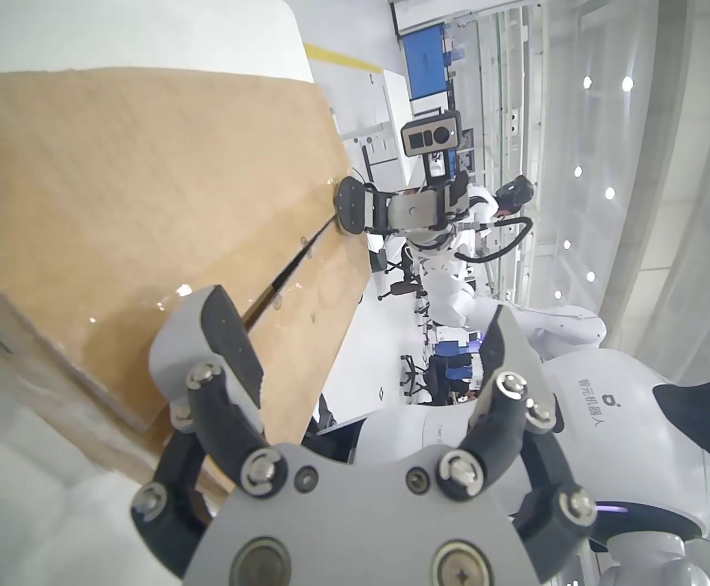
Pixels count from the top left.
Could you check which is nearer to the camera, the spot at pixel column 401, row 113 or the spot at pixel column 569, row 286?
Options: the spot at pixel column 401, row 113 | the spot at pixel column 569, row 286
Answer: the spot at pixel column 401, row 113
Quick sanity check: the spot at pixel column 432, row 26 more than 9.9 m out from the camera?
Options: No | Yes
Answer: No
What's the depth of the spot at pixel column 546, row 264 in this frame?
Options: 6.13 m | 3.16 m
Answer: 6.13 m
